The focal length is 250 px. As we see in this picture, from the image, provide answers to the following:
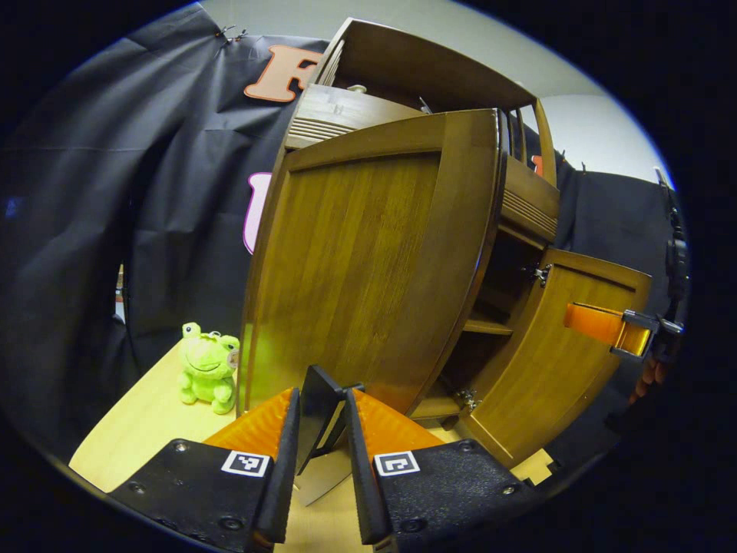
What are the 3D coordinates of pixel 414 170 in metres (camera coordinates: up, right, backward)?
(0.075, 0.032, -0.141)

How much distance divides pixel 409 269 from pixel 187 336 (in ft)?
1.505

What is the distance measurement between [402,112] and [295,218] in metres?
0.241

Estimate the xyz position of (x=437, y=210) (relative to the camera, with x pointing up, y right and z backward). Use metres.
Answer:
(0.039, 0.038, -0.123)

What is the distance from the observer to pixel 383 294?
6.10 inches

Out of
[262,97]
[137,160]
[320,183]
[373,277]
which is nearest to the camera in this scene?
[373,277]

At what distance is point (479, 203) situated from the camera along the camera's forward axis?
0.342 ft

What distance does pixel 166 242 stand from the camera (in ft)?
1.466

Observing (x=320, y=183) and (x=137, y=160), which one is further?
(x=137, y=160)

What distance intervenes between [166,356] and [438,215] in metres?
0.736

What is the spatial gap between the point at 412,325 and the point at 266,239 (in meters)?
0.241

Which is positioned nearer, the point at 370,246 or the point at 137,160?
the point at 370,246

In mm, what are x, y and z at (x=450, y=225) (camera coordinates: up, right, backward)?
(29, 42, -117)

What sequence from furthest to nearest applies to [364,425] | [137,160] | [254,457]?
[137,160] > [364,425] > [254,457]

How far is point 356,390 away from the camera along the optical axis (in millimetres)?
129

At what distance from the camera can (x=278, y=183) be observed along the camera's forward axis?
27.9 cm

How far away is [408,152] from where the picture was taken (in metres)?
0.139

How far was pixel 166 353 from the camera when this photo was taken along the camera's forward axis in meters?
0.479

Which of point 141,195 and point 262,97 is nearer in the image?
point 141,195

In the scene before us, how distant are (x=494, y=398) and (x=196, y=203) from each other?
907 mm

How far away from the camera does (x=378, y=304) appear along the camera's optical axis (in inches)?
6.20

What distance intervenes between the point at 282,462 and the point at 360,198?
188 millimetres

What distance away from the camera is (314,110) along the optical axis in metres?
0.257
